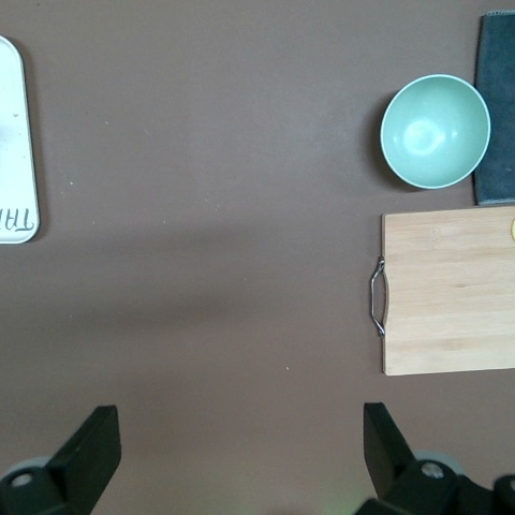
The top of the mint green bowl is 5 cm above the work surface.
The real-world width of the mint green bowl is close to 13 cm.
